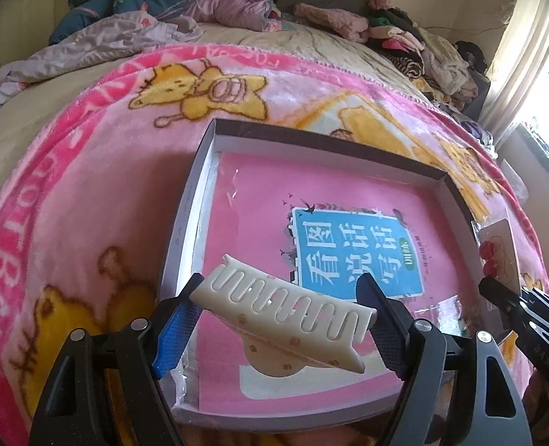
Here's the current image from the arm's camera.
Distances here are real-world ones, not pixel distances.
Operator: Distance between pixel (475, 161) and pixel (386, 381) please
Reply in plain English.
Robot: From pixel (475, 161) to pixel (386, 381) it is 593mm.
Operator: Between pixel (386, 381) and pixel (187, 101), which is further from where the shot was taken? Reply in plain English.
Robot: When pixel (187, 101) and pixel (386, 381) are compared by camera distance, the farther is pixel (187, 101).
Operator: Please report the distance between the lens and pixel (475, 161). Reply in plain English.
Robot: Pixel (475, 161) appears at a camera distance of 427mm.
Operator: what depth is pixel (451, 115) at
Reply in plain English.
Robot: Relative to the camera, pixel (451, 115) sits at a depth of 1048mm.
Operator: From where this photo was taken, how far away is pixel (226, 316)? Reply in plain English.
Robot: The camera's distance to pixel (226, 316) comes out to 85mm.
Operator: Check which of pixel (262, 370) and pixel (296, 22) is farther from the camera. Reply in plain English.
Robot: Between pixel (262, 370) and pixel (296, 22), the object deeper in the scene is pixel (296, 22).
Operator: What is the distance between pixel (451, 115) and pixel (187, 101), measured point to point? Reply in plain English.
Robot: Pixel (451, 115) and pixel (187, 101) sit about 1530mm from each other.
